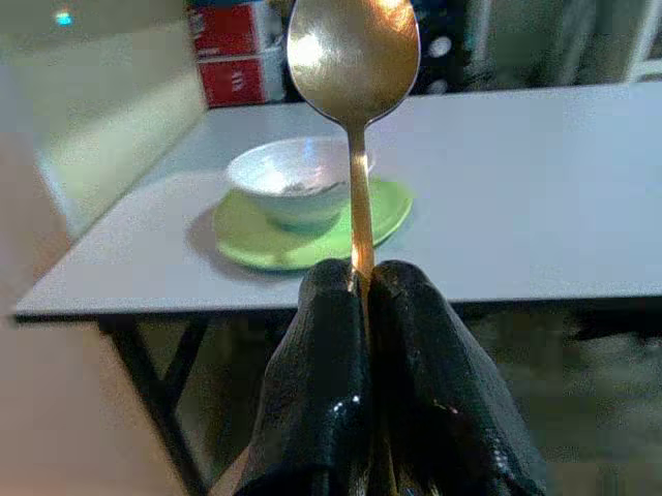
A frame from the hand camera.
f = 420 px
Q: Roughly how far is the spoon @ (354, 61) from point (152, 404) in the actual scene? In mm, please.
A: 548
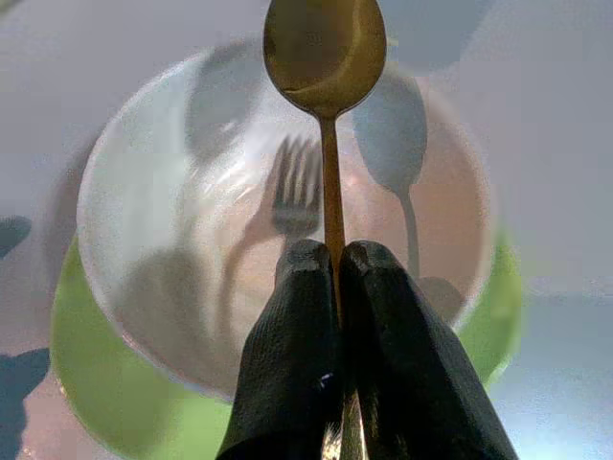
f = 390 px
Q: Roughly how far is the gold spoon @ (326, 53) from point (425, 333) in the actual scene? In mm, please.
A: 105
